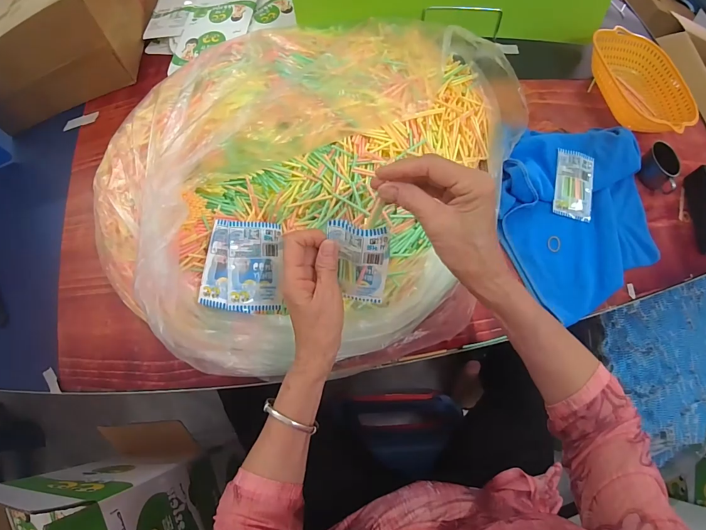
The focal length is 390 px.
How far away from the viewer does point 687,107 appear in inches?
19.84

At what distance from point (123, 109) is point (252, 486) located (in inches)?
26.12

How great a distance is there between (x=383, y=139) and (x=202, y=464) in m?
0.65

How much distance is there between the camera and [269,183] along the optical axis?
0.51 metres

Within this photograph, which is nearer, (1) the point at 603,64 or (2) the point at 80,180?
(1) the point at 603,64

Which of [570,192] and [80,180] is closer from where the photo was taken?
[570,192]

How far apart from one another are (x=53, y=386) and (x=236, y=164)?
1.541 feet

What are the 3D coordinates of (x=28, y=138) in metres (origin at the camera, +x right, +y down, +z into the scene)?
(-0.702, -0.263, 0.588)

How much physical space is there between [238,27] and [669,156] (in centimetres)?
80.2

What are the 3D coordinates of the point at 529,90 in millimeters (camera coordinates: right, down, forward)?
(314, -302, 583)

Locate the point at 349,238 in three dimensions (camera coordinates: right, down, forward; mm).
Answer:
(-3, -26, 374)

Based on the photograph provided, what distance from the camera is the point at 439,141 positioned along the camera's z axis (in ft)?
1.70

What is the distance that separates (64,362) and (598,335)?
2.937 feet

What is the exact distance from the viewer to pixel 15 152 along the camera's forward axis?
0.58m

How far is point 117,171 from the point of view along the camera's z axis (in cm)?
46.9

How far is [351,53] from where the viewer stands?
1.706 ft

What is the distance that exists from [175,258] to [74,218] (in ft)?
0.99

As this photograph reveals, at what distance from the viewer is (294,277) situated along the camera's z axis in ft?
1.21

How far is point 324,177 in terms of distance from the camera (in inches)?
20.26

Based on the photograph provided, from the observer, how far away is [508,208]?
0.51 meters
